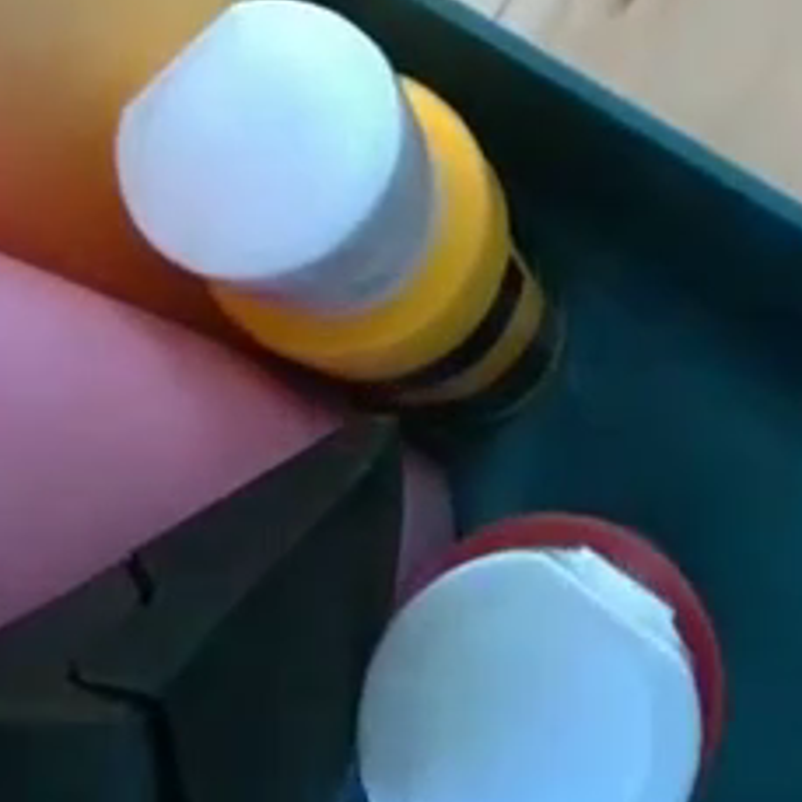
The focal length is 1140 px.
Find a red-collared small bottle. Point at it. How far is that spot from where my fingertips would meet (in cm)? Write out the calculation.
Where the fingertips would meet: pixel (679, 494), depth: about 11.0 cm
Red-collared small bottle: pixel (537, 716), depth: about 8.7 cm
Ahead = object depth - fingertip depth = 8.7 - 11.0 = -2.3 cm
Right of the fingertips: about -1.3 cm
Down from the fingertips: about 1.3 cm
Distance = sqrt(ahead^2 + right^2 + down^2) = sqrt((-2.3)^2 + (-1.3)^2 + 1.3^2) = 2.9 cm
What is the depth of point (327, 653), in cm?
8.4
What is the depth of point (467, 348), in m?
0.14
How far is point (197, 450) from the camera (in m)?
0.10
